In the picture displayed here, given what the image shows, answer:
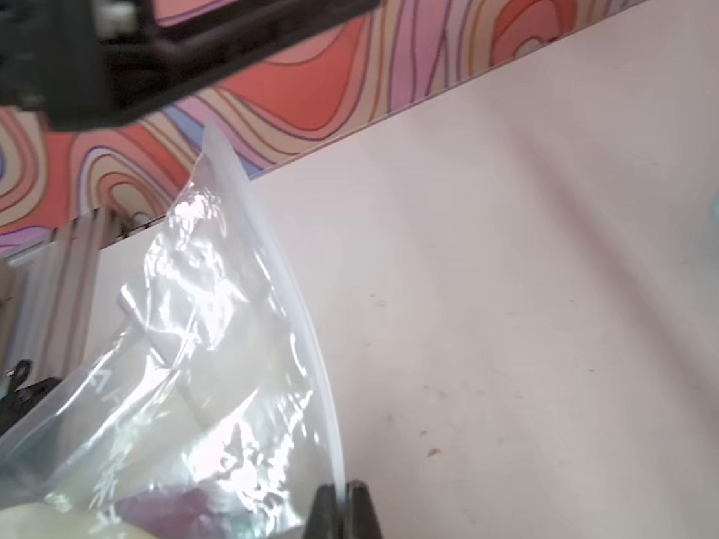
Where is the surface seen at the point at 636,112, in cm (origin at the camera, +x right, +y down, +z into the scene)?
(22.7, -12.2, 36.4)

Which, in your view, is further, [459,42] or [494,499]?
[459,42]

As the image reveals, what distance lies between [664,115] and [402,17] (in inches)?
10.04

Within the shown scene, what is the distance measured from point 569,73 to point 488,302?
236 millimetres

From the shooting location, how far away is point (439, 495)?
0.265 metres

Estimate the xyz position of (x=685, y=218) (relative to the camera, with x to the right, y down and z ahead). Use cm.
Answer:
(22.4, -3.4, 30.8)

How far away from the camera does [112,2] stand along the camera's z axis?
0.084 metres

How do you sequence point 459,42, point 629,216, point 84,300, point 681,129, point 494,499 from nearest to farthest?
point 494,499 → point 629,216 → point 681,129 → point 84,300 → point 459,42

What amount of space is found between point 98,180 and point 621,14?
1.904ft

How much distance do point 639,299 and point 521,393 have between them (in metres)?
0.097

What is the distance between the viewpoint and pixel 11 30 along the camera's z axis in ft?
0.288

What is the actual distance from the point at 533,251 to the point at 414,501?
183mm

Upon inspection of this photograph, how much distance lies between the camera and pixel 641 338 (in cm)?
27.7

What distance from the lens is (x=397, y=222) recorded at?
0.378 metres

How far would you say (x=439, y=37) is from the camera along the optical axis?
18.66 inches

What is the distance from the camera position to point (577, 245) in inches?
12.62

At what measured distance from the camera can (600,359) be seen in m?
0.278

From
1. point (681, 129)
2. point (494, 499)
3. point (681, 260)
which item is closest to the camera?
point (494, 499)

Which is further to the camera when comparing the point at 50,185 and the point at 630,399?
the point at 50,185

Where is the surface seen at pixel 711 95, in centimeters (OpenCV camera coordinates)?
(27.8, -13.0, 35.2)

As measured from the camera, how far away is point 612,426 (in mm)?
258

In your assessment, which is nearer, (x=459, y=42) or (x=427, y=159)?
(x=427, y=159)

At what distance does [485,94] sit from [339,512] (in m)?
0.418
